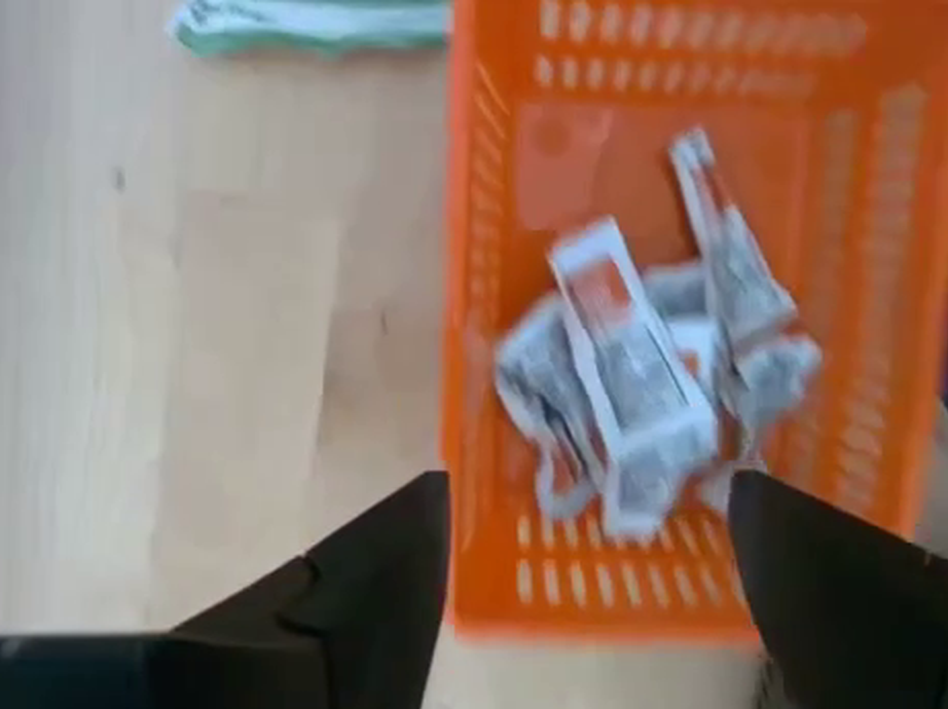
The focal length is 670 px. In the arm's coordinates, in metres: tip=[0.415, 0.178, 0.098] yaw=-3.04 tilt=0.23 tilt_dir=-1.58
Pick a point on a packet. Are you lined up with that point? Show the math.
Packet: at (654, 420)
Where the gripper would land: (554, 408)
Offset right in the image ≈ 0.028 m
Offset up in the image ≈ -0.003 m
Image right, in the arm's axes = (cos(yaw), sin(yaw)) = (cos(-3.04), sin(-3.04)) = (-0.995, -0.101)
Image up, in the arm's axes = (-sin(yaw), cos(yaw)) = (0.101, -0.995)
Move = offset right × image right + offset up × image up = 0.028 × (-0.995, -0.101) + (-0.003) × (0.101, -0.995) = (-0.028, 0.000) m
New position = tip + move = (0.415, 0.178) + (-0.028, 0.000) = (0.387, 0.178) m
Distance to move = √((-0.028)² + 0.000²) = 0.028 m
Lined up (within 0.02 m)? 0.028 ≥ 0.02, so no
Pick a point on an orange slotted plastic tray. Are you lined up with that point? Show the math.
Orange slotted plastic tray: at (823, 85)
Where the gripper would land: (554, 408)
Offset right in the image ≈ 0.074 m
Offset up in the image ≈ 0.090 m
Image right, in the arm's axes = (cos(yaw), sin(yaw)) = (cos(-3.04), sin(-3.04)) = (-0.995, -0.101)
Image up, in the arm's axes = (-sin(yaw), cos(yaw)) = (0.101, -0.995)
Move = offset right × image right + offset up × image up = 0.074 × (-0.995, -0.101) + 0.090 × (0.101, -0.995) = (-0.065, -0.097) m
New position = tip + move = (0.415, 0.178) + (-0.065, -0.097) = (0.350, 0.081) m
Distance to move = √((-0.065)² + (-0.097)²) = 0.117 m
Lined up (within 0.02 m)? 0.117 ≥ 0.02, so no
